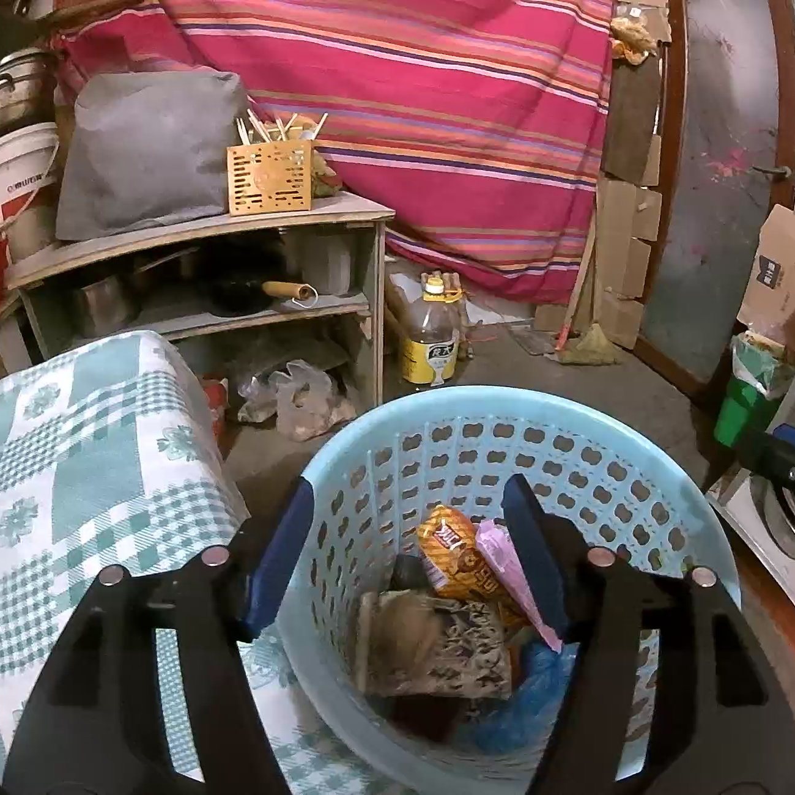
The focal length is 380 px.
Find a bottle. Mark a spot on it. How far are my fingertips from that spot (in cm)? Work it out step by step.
Where the fingertips would meet: at (405, 488), depth ≈ 13.1 cm
Bottle: at (432, 324), depth ≈ 100.9 cm
Forward = object depth - fingertip depth = 100.9 - 13.1 = 87.8 cm
Right of the fingertips ≈ 6.9 cm
Down from the fingertips ≈ -21.1 cm
Straight-line distance = √(forward² + right² + down²) = √(87.8² + 6.9² + (-21.1)²) = 90.6 cm
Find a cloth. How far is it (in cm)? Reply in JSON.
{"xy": [469, 114], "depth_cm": 86.4}
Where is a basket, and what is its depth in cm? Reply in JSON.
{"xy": [269, 178], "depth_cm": 54.2}
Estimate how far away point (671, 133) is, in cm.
91.7
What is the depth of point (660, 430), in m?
1.035
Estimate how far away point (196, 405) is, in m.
0.310
